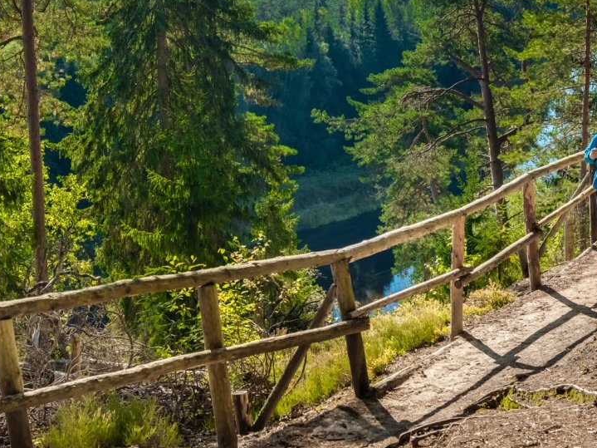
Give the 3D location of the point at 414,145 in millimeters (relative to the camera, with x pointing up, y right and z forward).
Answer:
(3047, 4528, 31005)

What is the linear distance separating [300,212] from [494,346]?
70.6 m

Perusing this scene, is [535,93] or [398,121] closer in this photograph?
[535,93]

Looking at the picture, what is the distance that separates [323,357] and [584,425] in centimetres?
388

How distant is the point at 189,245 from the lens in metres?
20.0

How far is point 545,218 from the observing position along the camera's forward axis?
9.27 meters

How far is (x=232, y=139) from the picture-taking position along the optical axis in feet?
77.8

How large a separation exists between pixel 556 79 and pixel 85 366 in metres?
18.7

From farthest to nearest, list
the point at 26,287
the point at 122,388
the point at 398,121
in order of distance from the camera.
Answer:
the point at 398,121, the point at 26,287, the point at 122,388

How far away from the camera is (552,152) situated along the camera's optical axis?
24.5 m

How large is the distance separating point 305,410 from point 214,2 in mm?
19028

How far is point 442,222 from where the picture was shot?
289 inches

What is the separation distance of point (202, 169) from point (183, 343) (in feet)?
35.2

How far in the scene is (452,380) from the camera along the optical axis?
693cm

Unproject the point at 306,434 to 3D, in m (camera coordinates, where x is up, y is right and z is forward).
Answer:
(-1.60, 0.06, 6.13)

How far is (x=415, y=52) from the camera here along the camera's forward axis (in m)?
32.6

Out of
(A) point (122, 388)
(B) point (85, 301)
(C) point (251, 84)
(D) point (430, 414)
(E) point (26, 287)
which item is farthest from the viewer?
(C) point (251, 84)

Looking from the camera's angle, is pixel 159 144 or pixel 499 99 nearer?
pixel 159 144

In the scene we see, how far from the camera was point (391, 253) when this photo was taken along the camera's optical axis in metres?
67.3

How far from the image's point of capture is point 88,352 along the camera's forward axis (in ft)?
39.4

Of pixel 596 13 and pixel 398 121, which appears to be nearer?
pixel 596 13

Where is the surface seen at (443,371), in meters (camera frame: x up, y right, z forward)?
(-1.32, 1.30, 7.17)

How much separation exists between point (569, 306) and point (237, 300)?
3.86 meters
